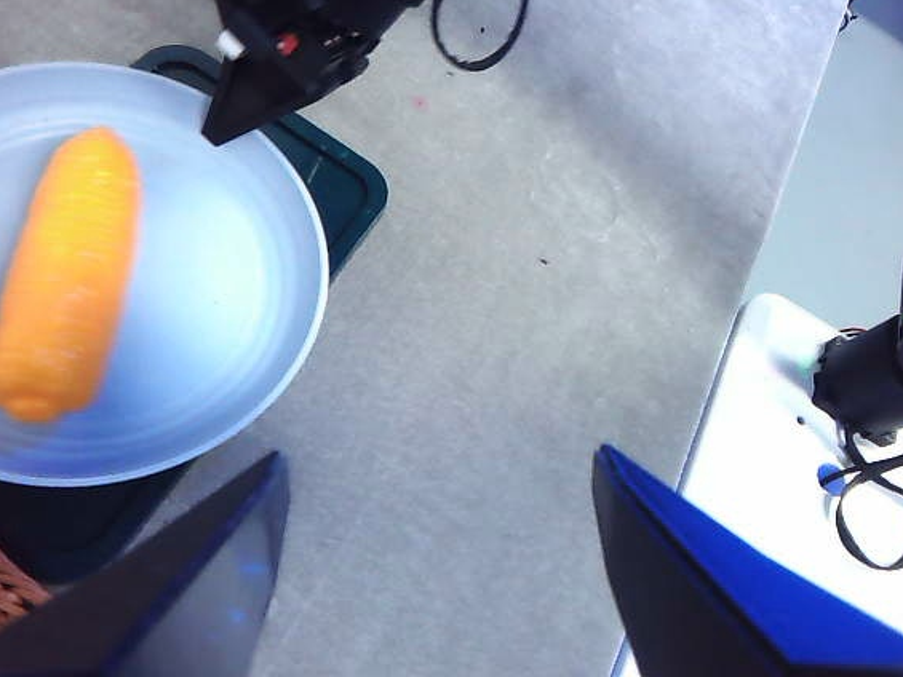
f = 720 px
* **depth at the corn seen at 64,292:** 30.3 centimetres.
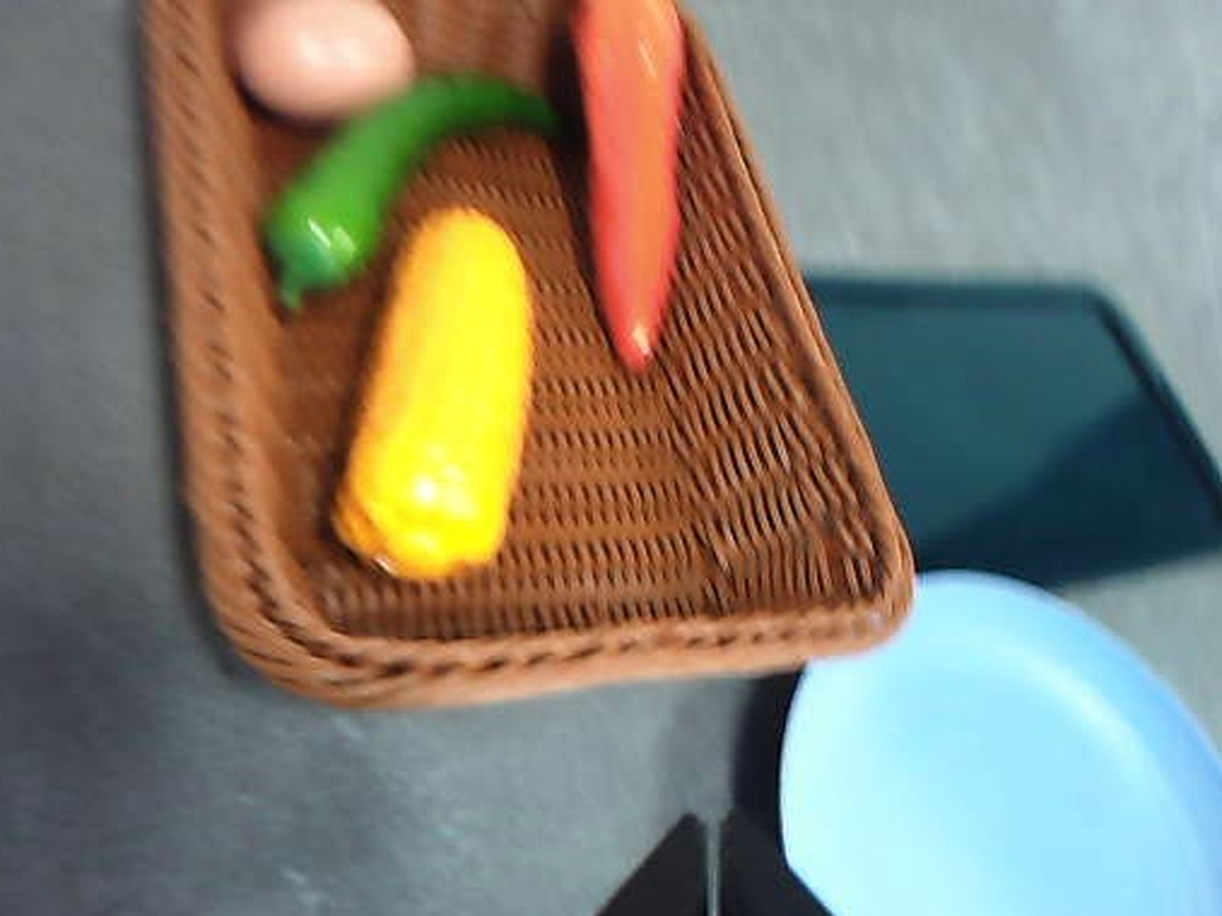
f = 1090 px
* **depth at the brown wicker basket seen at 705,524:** 37.5 centimetres.
